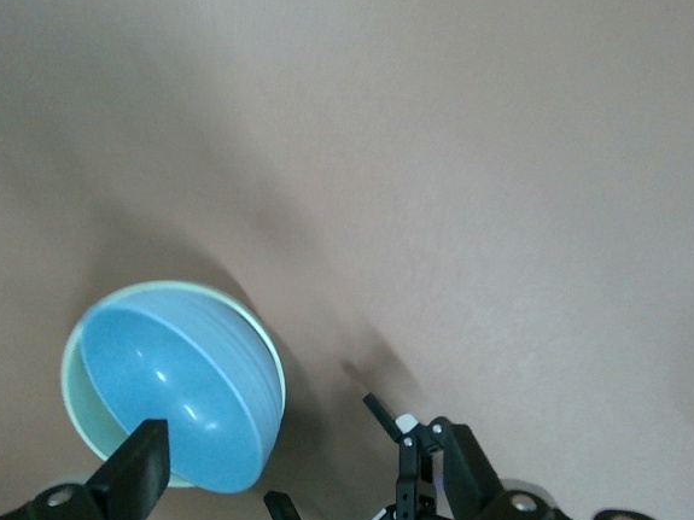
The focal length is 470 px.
What distance separates the stacked green bowl located at (89, 410) from the camera? A rough figure will do. 28 centimetres, roughly.
Please tell me the depth of the surface at (401, 111) as seen from the camera. A rough figure will do. 30 centimetres, roughly.
Next: the blue bowl located at (182, 393) or the surface at (289, 456), which is closer to the camera? The blue bowl located at (182, 393), I think.
What is the depth value of the surface at (385, 292)? A rough figure will do. Its depth is about 32 centimetres.
Looking at this photo, what's the depth of the surface at (540, 245)? A rough figure will do. Approximately 32 centimetres.
